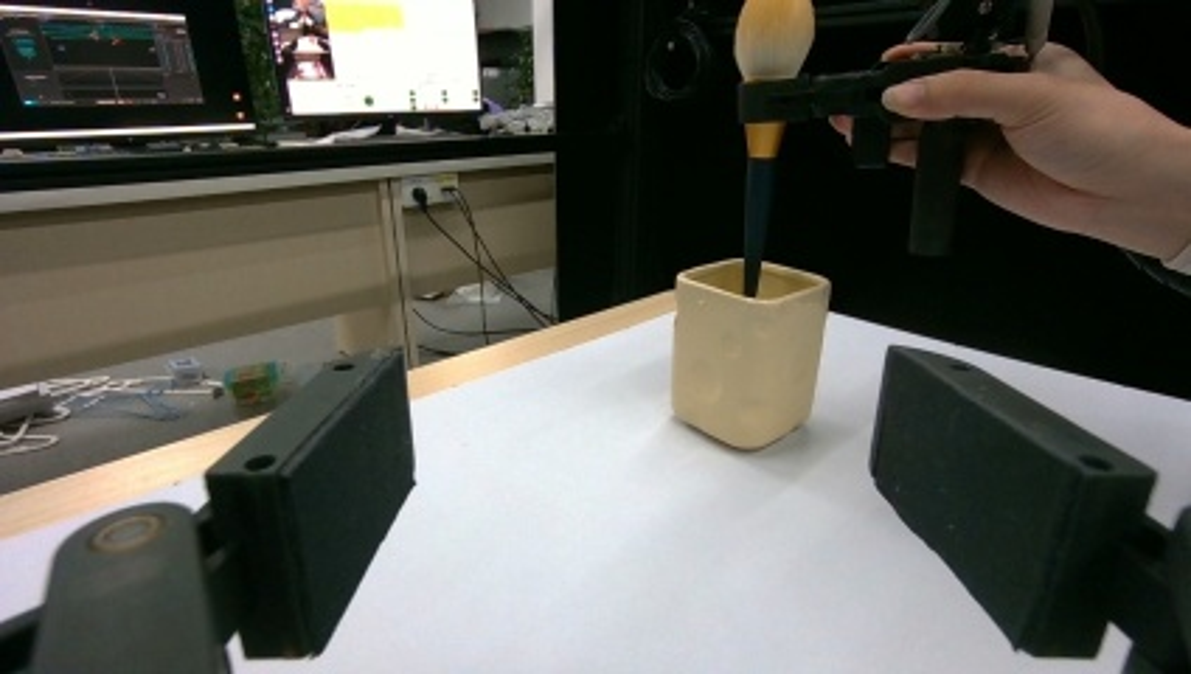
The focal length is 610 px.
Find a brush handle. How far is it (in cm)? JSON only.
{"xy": [762, 167], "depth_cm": 37.1}
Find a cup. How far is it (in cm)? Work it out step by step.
Position in the image: (745, 338)
Endpoints: (676, 344), (815, 364)
Size in pixels = √((815 - 676)² + (364 - 344)²) = 140 px
True size ≈ 9.3 cm
Depth = focal length × true size / size in pixels = 610 × 9.3 / 140 = 40.5 cm
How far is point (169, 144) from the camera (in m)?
1.578
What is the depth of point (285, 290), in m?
1.518
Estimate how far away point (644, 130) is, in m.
1.440
